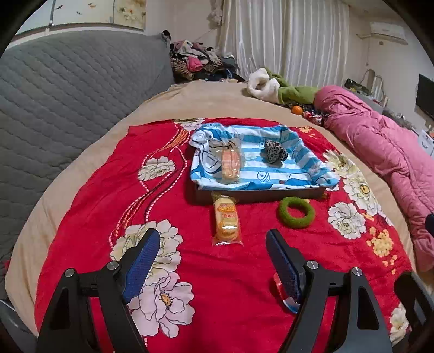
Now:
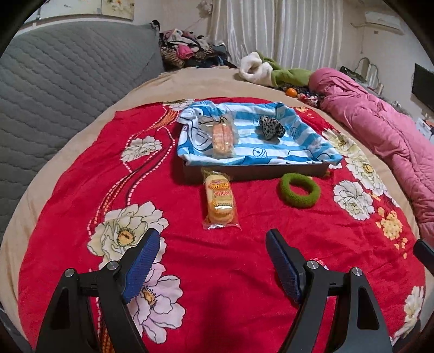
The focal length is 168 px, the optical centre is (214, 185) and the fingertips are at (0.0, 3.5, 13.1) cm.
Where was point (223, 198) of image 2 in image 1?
[229, 220]
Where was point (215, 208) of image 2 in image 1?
[222, 228]
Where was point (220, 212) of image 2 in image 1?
[226, 232]
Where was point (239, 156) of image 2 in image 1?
[244, 180]
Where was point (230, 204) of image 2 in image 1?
[235, 225]
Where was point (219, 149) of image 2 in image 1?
[227, 175]
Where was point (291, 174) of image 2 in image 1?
[290, 198]
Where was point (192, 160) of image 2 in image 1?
[204, 185]
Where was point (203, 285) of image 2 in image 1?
[210, 290]
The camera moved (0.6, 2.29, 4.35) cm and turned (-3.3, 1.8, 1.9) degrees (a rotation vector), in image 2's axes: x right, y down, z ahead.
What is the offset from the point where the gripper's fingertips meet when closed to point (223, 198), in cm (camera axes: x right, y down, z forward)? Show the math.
In image 1: (229, 220)
Lens distortion: too large to triangulate
Depth by eye ≈ 23.4 cm
Right of the camera = (x − centre x) × depth ÷ focal length = (223 − 214) × 23.4 ÷ 168 = 1.3 cm
Down from the camera = (y − centre y) × depth ÷ focal length = (198 − 185) × 23.4 ÷ 168 = 1.8 cm
Offset = (right, down, depth) − fingertips = (1.3, 1.8, 23.4) − (0.0, 3.5, 13.1) = (1.3, -1.7, 10.3) cm
Between the fingers? no
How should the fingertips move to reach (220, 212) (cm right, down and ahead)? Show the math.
In image 1: (226, 232)
Lens distortion: small
Without the rotation = (226, 232) rotated by (3.3, -1.8, -1.9) degrees = (222, 221)
Parallax in y = 221 − 212 = 9 px, too small to triangulate
Depth by eye ≈ 22.1 cm
Right of the camera = (x − centre x) × depth ÷ focal length = (220 − 214) × 22.1 ÷ 168 = 0.8 cm
Down from the camera = (y − centre y) × depth ÷ focal length = (212 − 185) × 22.1 ÷ 168 = 3.6 cm
Offset = (right, down, depth) − fingertips = (0.8, 3.6, 22.1) − (0.0, 3.5, 13.1) = (0.8, 0.1, 9.0) cm
Between the fingers? no
